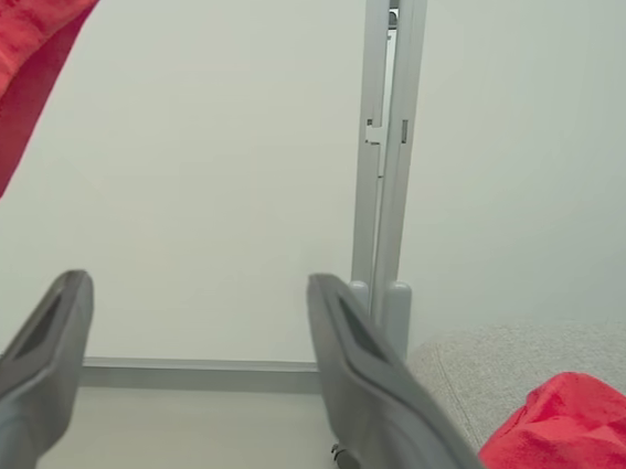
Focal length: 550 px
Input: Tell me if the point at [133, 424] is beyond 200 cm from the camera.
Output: no
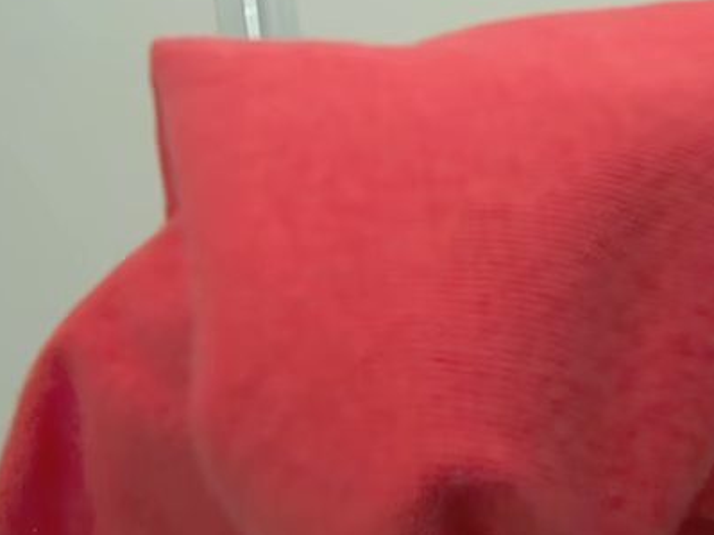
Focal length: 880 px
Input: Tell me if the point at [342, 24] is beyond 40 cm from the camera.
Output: yes
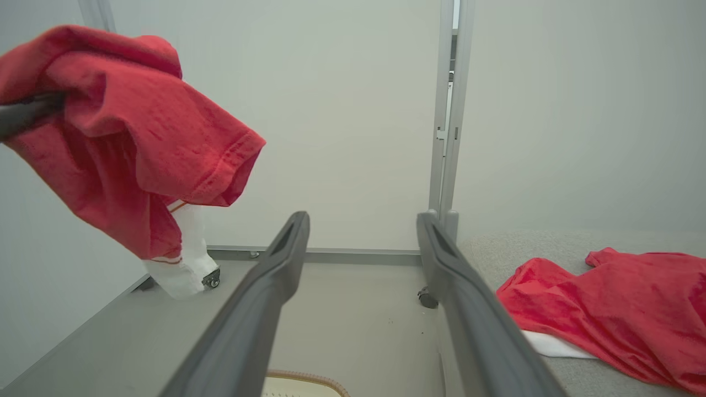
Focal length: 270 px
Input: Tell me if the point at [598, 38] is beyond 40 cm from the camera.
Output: yes
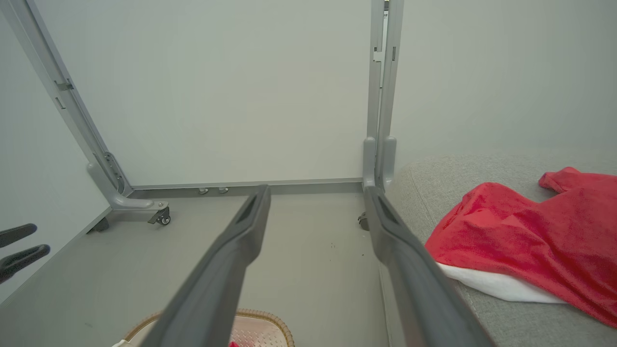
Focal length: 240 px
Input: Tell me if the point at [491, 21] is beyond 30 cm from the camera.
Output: yes
